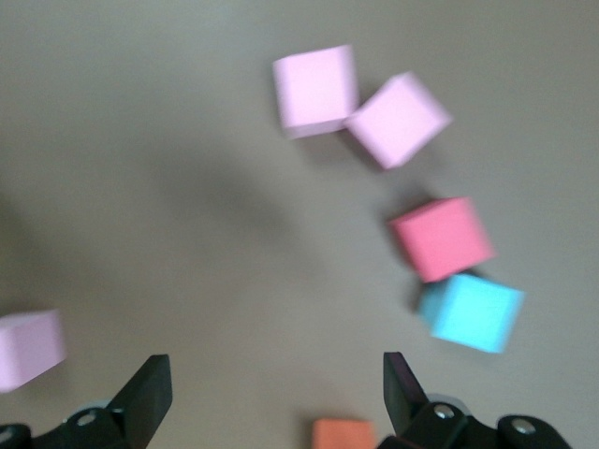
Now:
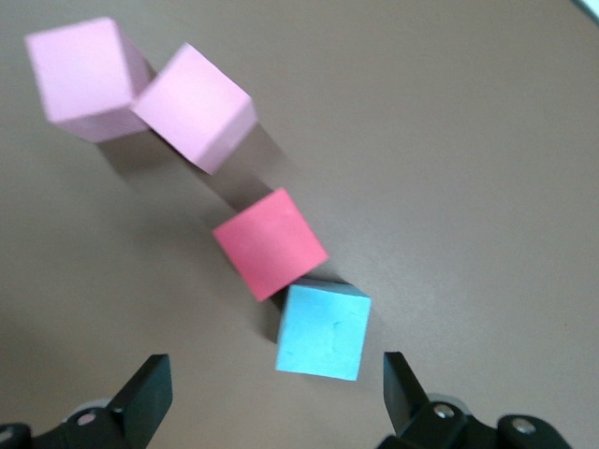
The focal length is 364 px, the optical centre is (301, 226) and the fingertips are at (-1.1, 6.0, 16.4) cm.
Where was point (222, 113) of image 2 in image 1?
[419, 131]
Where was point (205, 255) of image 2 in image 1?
[375, 238]
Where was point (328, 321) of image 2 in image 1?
[482, 305]
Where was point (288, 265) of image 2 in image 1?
[460, 257]
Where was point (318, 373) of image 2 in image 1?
[467, 343]
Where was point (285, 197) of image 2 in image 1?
[469, 204]
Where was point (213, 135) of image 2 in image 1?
[409, 147]
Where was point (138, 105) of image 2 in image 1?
[352, 119]
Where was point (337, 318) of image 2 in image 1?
[490, 304]
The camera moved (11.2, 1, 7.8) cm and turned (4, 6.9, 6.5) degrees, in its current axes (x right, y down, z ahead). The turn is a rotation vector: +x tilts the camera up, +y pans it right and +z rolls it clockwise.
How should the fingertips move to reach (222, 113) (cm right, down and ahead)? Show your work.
Same point in image 1: (419, 131)
Lens distortion: small
Corrected for the turn = (419, 131) rotated by (-4, -6.9, -6.5) degrees = (361, 150)
Disparity in x = 361 − 222 = 139 px
Pixels from centre = 361 − 301 = 60 px
Depth = (focal length × move right − pixels from centre × move ahead) / disparity = (364 × 11.2 − 60 × 7.8) / 139 = (4076.8 − 468) / 139 = 3608.8 / 139 = 26.0 cm
Right of the camera = (x − centre x) × depth / focal length = (222 − 301) × 26.0 / 364 = -5.6 cm
Down from the camera = (y − centre y) × depth / focal length = (113 − 226) × 26.0 / 364 = -8.1 cm
From the fingertips = (right, down, depth) − fingertips = (-5.6, -8.1, 26.0) − (-1.1, 6.0, 16.4) = (-4.5, -14.1, 9.6) cm
Between the fingers? no
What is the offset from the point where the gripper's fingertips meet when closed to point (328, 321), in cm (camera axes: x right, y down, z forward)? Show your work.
Same point in image 1: (482, 305)
Lens distortion: small
Corrected for the turn = (482, 305) rotated by (-4, -6.9, -6.5) degrees = (441, 309)
Disparity in x = 441 − 328 = 113 px
Pixels from centre = 441 − 301 = 140 px
Depth = (focal length × move right − pixels from centre × move ahead) / disparity = (364 × 11.2 − 140 × 7.8) / 113 = (4076.8 − 1092) / 113 = 2984.8 / 113 = 26.4 cm
Right of the camera = (x − centre x) × depth / focal length = (328 − 301) × 26.4 / 364 = 2.0 cm
Down from the camera = (y − centre y) × depth / focal length = (321 − 226) × 26.4 / 364 = 6.9 cm
From the fingertips = (right, down, depth) − fingertips = (2.0, 6.9, 26.4) − (-1.1, 6.0, 16.4) = (3.1, 0.9, 10.0) cm
Between the fingers? no
